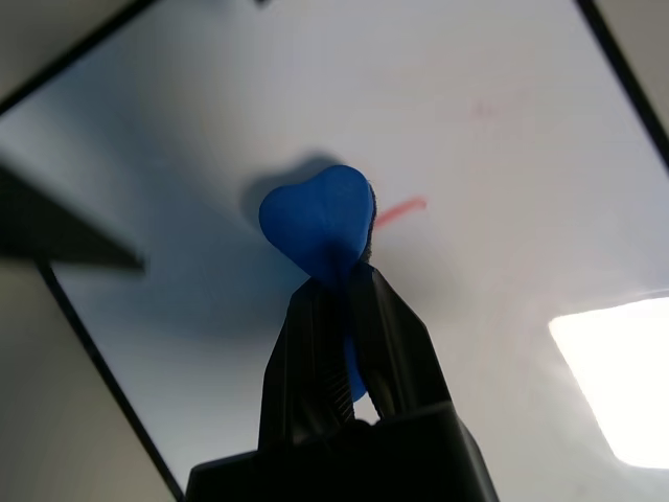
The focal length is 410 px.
Is the point at [564, 139] less than 9 inches from the camera? Answer yes or no. yes
Is distance camera to the eraser at [319, 218] smaller than 3.2 inches? Answer yes or no. no
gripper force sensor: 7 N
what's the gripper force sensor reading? the gripper force sensor reads 7 N.
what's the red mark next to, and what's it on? the red mark is on the white board, right next to the blue eraser.
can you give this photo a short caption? a black robot gripper wipes a whiteboard with a blue eraser.
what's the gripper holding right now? a blue whiteboard eraser
